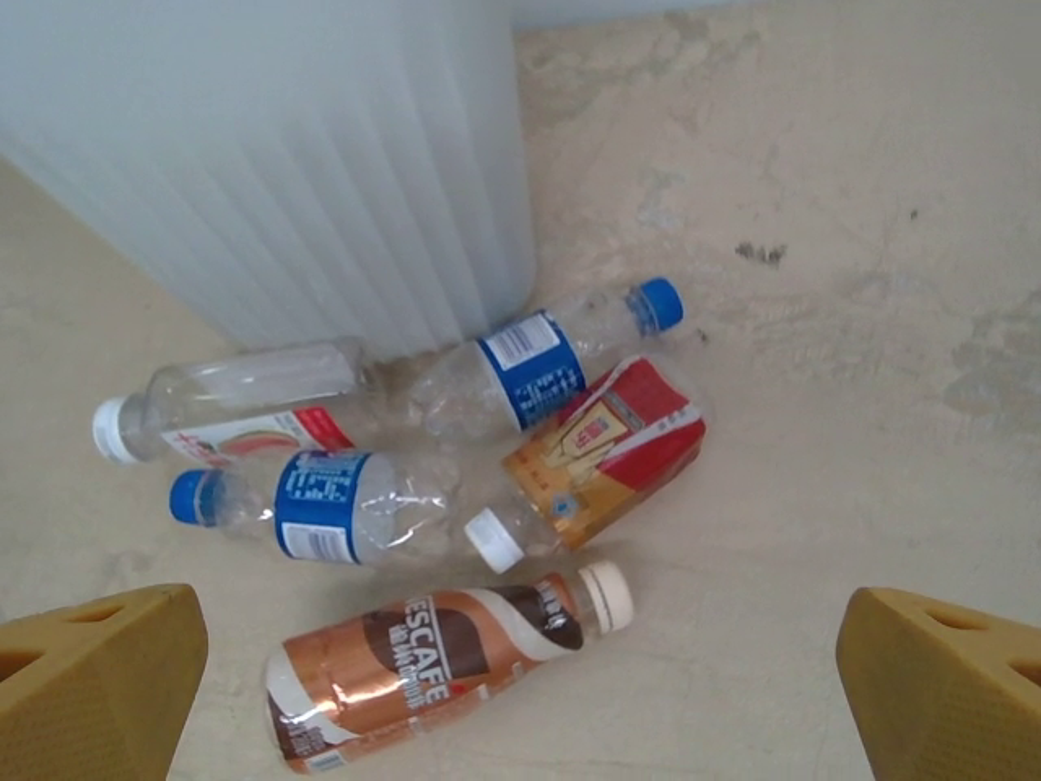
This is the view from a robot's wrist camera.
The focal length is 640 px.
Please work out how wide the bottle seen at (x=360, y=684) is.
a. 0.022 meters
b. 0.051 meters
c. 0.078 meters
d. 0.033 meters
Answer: b.
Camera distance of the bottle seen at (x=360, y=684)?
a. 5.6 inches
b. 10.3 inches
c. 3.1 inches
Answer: b.
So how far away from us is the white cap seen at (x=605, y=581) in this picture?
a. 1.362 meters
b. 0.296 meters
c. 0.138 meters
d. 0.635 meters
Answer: b.
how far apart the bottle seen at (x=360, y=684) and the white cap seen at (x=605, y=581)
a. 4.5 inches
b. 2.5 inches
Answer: a.
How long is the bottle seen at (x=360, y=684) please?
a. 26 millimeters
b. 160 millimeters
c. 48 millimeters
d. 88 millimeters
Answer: b.
